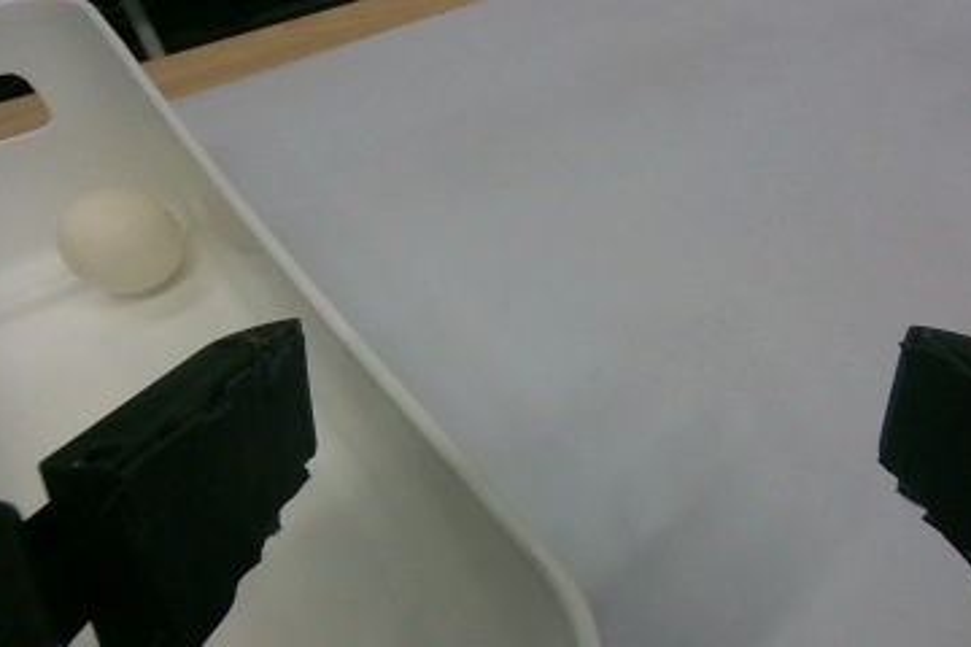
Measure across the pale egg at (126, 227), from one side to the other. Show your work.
Real span ≈ 3.8 cm
Opposite edges: (103, 287), (140, 194)
Apparent span = √((140 - 103)² + (287 - 194)²) = 100 px
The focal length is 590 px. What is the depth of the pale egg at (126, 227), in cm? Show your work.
Depth = focal length · real span / apparent span = 590 · 3.8 / 100 = 22.4 cm
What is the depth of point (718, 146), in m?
0.319
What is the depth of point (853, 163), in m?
0.315
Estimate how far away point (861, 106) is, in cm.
35.1
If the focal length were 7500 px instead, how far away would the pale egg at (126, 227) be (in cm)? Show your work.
Depth = focal length · real span / apparent span = 7500 · 3.8 / 100 = 285.0 cm
